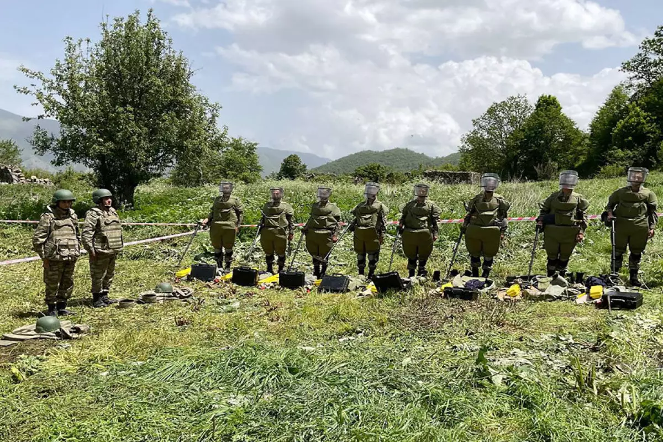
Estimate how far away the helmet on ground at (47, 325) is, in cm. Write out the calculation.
Opposite edges: (35, 325), (60, 322)
Actual size ≈ 29.9 cm
Size in pixels = sqrt((60 - 35)^2 + (325 - 322)^2) = 25 px
Focal length ≈ 480 px
Depth = focal length * actual size / size in pixels = 480 * 29.9 / 25 = 574.1 cm
